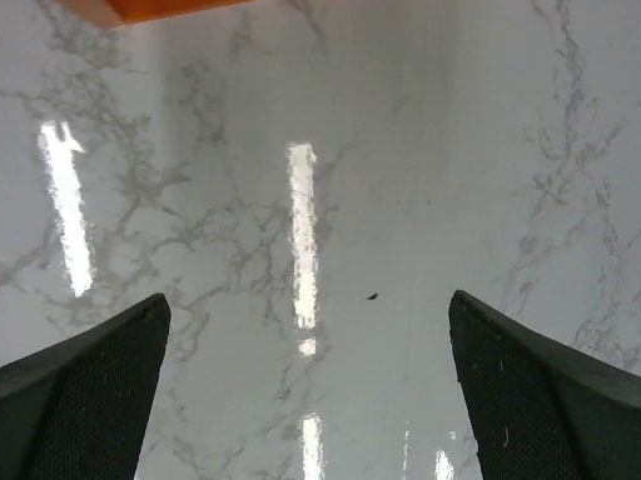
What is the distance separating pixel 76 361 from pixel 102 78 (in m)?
0.172

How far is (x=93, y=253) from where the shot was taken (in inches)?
9.62

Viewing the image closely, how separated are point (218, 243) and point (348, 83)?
0.354 ft

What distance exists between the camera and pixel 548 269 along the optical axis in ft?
1.075

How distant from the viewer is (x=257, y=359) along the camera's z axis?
29.0 centimetres

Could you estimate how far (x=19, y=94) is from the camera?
0.213 meters

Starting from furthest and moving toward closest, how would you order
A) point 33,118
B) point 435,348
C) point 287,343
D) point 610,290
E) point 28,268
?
point 610,290 → point 435,348 → point 287,343 → point 28,268 → point 33,118

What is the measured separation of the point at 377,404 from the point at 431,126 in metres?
0.181

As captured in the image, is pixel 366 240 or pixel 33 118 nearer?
pixel 33 118

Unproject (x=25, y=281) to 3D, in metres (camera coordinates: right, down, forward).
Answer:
(-0.147, 0.021, 0.240)

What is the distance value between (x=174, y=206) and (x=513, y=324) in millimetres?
187

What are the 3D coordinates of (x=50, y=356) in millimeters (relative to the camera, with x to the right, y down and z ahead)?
(-52, 23, 93)

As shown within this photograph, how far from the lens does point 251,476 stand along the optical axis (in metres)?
0.317

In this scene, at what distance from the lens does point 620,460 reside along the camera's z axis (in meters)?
0.064

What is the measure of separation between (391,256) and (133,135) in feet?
0.513

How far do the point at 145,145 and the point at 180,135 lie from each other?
0.017 m

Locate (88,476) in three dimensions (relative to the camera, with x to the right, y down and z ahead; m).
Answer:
(-0.044, 0.045, 0.091)

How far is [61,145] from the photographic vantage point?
0.224 meters

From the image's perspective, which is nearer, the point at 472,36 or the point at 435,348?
the point at 472,36

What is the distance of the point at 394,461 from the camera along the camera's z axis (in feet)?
1.137

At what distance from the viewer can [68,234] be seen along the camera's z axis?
238 millimetres

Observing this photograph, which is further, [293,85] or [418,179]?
[418,179]

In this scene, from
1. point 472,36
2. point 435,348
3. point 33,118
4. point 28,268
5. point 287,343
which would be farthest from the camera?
point 435,348
